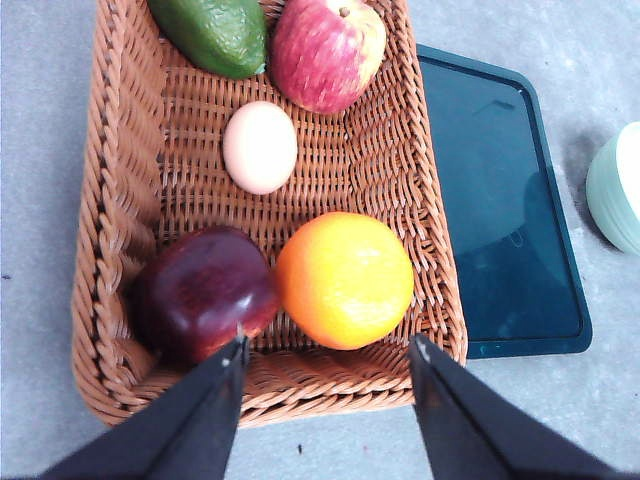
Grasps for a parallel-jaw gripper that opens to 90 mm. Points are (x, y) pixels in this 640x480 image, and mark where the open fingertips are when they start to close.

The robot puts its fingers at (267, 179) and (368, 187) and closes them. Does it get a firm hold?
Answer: No

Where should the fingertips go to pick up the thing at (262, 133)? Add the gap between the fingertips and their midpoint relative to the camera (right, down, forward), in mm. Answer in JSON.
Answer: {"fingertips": [[201, 157], [298, 160]], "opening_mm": 64, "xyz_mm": [-51, -51, 289]}

